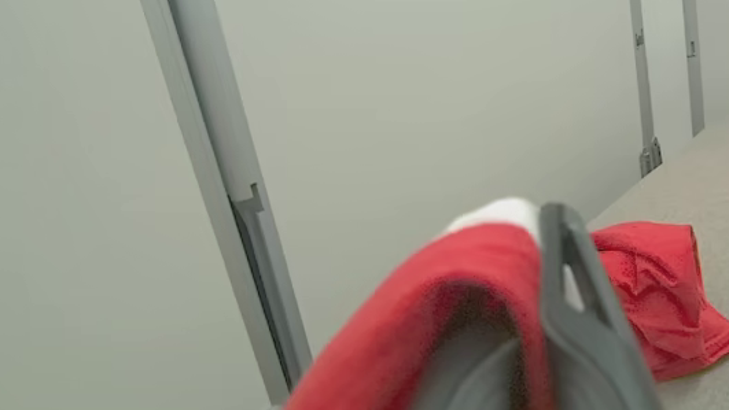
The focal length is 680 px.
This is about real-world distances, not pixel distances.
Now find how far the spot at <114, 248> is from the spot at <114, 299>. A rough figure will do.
That's roughly 5 cm.
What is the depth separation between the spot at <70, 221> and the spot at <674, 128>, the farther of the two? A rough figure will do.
The spot at <674, 128> sits 82 cm further back.
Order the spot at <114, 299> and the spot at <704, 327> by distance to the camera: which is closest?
The spot at <704, 327> is in front.
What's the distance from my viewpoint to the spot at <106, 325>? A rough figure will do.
72 cm from the camera.
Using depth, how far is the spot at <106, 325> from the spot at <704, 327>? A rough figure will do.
Close to 55 cm.
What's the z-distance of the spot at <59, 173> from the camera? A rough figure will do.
Close to 68 cm.
